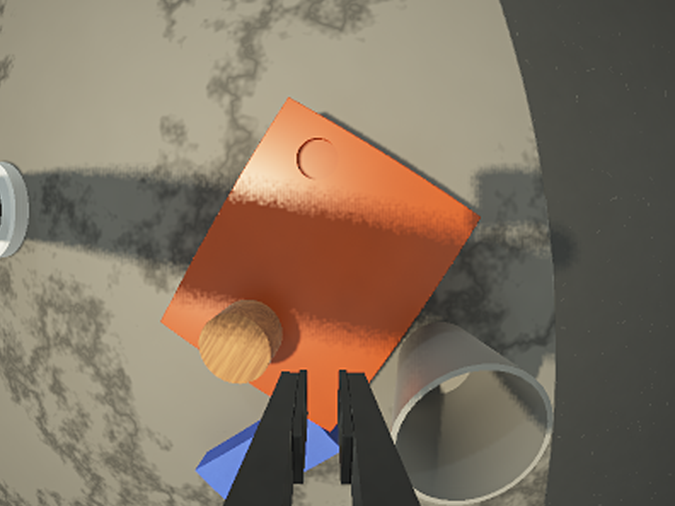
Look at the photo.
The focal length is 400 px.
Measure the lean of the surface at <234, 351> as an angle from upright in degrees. around 90 deg
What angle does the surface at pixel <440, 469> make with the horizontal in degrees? around 83 deg
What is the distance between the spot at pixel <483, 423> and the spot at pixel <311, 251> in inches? around 6 inches
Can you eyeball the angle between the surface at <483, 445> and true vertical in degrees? around 7 deg
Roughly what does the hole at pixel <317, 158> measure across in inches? around 1 inch
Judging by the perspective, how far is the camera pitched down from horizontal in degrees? around 82 deg
